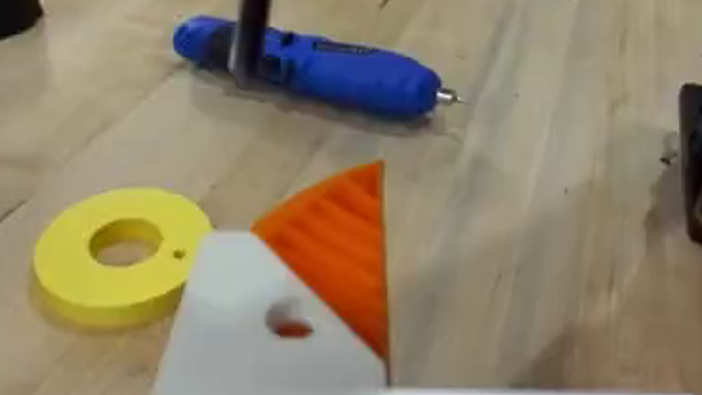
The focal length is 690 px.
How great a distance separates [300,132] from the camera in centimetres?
48.8

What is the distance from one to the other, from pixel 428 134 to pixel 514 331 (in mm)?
178

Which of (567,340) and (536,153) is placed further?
(536,153)

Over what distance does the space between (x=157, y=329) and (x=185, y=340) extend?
8.99 inches

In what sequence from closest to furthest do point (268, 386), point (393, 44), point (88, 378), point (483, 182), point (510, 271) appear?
1. point (268, 386)
2. point (88, 378)
3. point (510, 271)
4. point (483, 182)
5. point (393, 44)

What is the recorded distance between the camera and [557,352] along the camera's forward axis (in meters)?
0.35

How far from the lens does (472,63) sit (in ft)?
1.91

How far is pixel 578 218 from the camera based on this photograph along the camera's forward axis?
43.5cm

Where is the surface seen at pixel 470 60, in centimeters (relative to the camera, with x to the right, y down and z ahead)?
(10.3, -11.8, 58.8)

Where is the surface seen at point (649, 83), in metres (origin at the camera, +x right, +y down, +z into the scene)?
(0.255, -0.097, 0.576)

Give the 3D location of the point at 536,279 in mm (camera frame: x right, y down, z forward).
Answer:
(105, 46, 392)

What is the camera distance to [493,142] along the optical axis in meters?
0.49

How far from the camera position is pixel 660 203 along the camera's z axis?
0.45 m

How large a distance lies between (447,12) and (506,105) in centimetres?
16.6

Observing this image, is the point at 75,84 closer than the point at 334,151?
No

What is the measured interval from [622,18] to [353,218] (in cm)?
60.4

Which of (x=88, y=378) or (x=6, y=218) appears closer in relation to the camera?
(x=88, y=378)

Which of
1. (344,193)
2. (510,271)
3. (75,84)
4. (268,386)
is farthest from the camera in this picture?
(75,84)

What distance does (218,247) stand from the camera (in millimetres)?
159

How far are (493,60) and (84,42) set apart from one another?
339 millimetres

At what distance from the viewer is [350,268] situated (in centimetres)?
16.2

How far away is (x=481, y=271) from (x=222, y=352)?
278mm

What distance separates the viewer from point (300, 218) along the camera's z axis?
17.2cm
